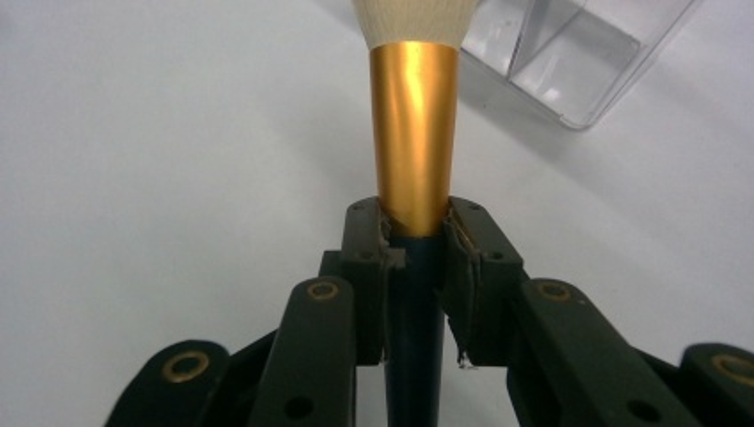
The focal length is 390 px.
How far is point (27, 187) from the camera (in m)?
0.200
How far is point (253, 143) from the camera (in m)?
0.191
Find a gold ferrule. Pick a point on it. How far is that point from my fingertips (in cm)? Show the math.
Where the fingertips would meet: at (407, 235), depth ≈ 11.2 cm
Gold ferrule: at (415, 66), depth ≈ 8.0 cm
Ahead = object depth − fingertip depth = 8.0 − 11.2 = -3.2 cm
Right of the fingertips ≈ -0.1 cm
Down from the fingertips ≈ -3.7 cm
Total distance = √(ahead² + right² + down²) = √((-3.2)² + (-0.1)² + (-3.7)²) = 4.9 cm
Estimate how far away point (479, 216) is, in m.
0.091
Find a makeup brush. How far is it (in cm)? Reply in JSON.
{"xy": [415, 29], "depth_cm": 7.9}
